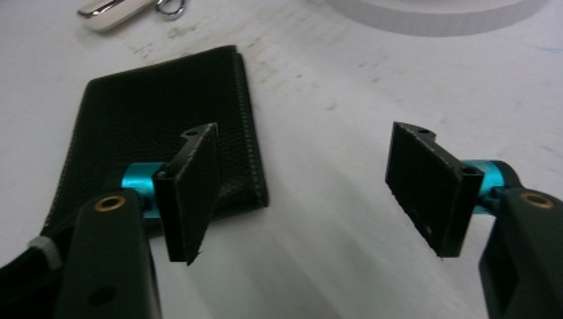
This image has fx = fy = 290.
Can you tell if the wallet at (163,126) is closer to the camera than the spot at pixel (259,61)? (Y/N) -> Y
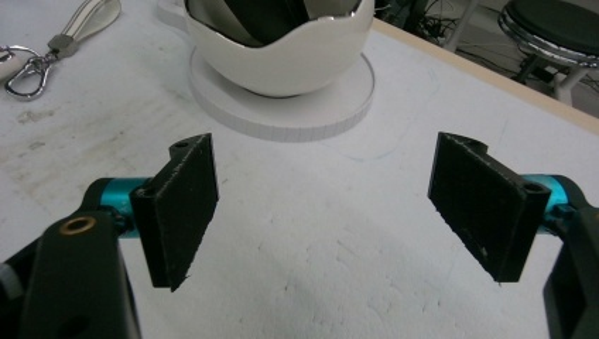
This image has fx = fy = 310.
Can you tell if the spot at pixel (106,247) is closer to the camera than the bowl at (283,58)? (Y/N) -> Y
